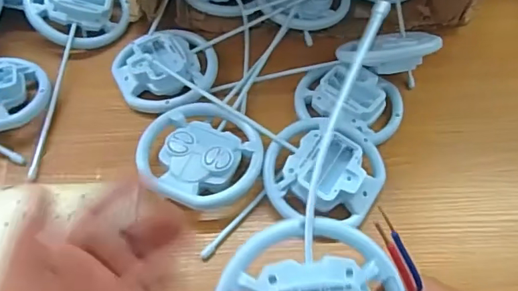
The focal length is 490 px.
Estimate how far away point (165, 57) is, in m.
0.48
